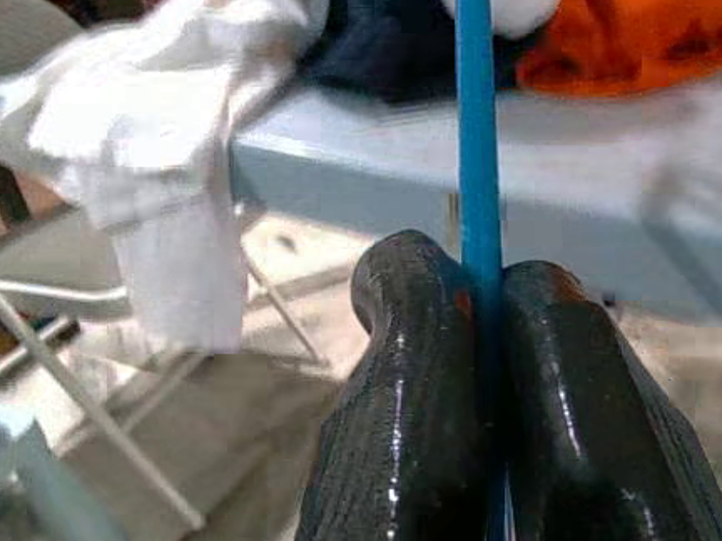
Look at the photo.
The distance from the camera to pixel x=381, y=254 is 9 centimeters.
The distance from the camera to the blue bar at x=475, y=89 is 10 centimeters.
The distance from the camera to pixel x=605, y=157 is 30 centimeters.
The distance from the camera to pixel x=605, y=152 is 30 centimeters.
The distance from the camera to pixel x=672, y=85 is 36 centimeters.
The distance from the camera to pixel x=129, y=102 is 41 centimeters.
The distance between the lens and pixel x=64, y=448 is 117 centimeters.
